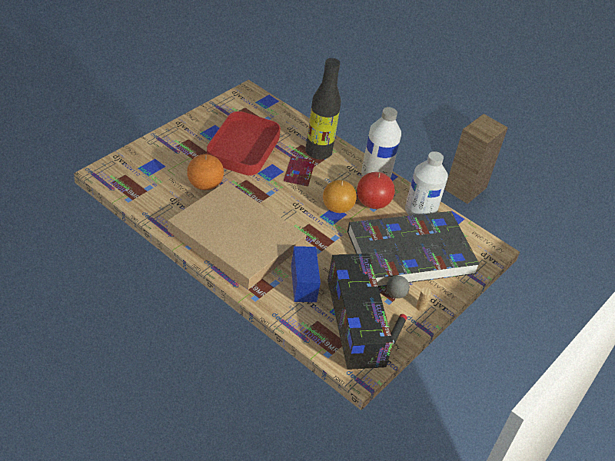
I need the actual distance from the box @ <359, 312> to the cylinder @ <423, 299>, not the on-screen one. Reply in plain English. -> From the box @ <359, 312> to the cylinder @ <423, 299> it is 0.15 meters.
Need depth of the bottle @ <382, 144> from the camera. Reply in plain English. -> The range from the camera to the bottle @ <382, 144> is 1.76 meters.
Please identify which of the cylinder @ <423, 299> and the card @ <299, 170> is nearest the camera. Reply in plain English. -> Of the cylinder @ <423, 299> and the card @ <299, 170>, nearest the camera position is the cylinder.
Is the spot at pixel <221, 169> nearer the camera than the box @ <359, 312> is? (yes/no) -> No
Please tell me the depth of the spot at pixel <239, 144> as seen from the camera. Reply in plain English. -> Along the camera's viewing axis, the spot at pixel <239, 144> is 1.86 meters out.
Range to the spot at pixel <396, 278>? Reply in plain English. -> The distance between the lens and the spot at pixel <396, 278> is 1.58 meters.
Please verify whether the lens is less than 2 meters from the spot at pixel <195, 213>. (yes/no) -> Yes
